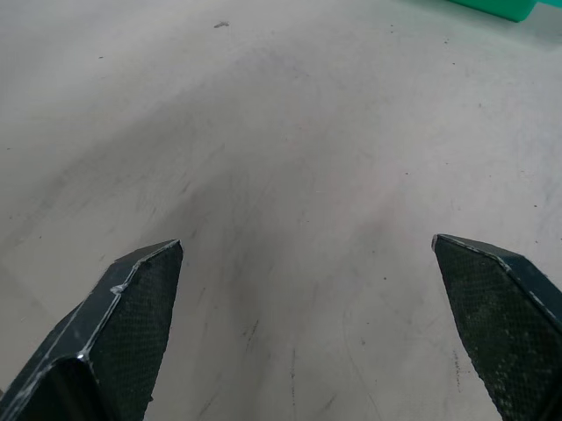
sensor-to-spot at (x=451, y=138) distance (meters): 0.15
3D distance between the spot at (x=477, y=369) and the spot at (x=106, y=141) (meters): 0.15
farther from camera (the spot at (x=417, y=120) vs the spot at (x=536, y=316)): spot at (x=417, y=120)
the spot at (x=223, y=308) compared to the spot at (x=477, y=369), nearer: spot at (x=477, y=369)
